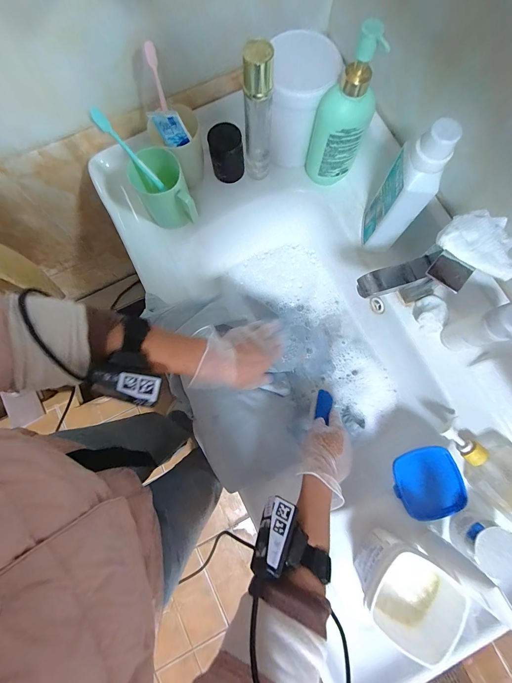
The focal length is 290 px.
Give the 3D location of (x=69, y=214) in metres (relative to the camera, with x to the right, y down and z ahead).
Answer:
(-0.392, -0.267, 0.619)

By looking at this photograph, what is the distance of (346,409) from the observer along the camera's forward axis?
1.793ft

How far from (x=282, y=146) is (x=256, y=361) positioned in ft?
1.190

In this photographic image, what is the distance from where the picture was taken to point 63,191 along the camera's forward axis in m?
0.555

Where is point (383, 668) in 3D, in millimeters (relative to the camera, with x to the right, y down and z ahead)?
(163, 420, 378)

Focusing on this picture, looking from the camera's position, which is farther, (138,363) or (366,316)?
(366,316)

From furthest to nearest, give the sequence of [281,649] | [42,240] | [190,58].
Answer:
[42,240]
[190,58]
[281,649]

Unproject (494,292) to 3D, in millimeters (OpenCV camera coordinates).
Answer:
(350, -72, 432)

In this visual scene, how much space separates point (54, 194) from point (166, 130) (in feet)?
0.992

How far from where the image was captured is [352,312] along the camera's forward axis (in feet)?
1.939

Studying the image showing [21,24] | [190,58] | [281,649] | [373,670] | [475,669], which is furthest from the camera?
[475,669]

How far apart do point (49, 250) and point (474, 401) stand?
35.67 inches

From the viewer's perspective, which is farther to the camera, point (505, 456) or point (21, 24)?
point (505, 456)

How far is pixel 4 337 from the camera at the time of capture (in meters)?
0.249

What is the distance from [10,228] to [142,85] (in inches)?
14.63

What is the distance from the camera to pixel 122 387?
283mm

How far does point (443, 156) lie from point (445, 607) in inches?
20.46

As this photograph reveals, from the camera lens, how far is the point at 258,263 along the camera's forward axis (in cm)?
61.3

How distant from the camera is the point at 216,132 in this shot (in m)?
0.471

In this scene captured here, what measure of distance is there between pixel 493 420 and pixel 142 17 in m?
0.757

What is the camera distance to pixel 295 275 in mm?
608

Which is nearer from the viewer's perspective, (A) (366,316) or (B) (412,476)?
(B) (412,476)

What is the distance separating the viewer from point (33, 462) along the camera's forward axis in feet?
0.675
